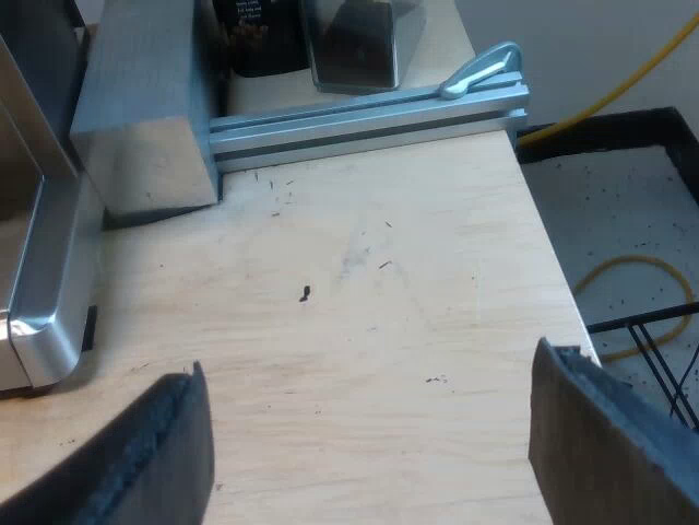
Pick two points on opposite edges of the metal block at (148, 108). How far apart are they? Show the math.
True size: about 10.7 cm
Endpoints: (76, 108), (217, 108)
Size in the image = 217 - 76 = 141 px
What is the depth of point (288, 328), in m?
0.419
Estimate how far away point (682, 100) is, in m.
1.533
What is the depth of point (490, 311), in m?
0.409
